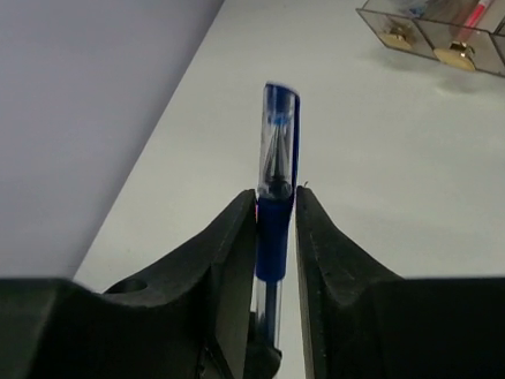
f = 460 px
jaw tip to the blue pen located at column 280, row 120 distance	1.2 inches
